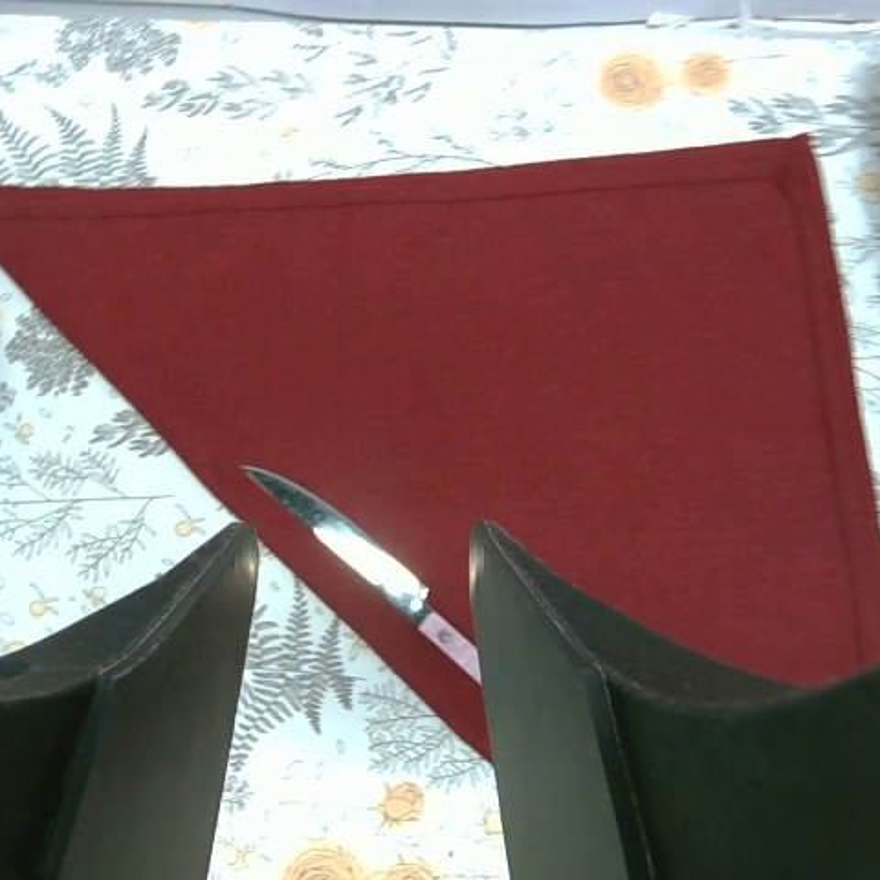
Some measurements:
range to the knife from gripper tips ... 21.6 centimetres
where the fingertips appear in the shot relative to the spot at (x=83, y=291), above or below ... below
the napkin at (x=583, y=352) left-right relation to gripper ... right
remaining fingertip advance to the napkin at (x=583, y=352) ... 19.5 centimetres
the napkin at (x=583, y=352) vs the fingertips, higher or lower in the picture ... higher
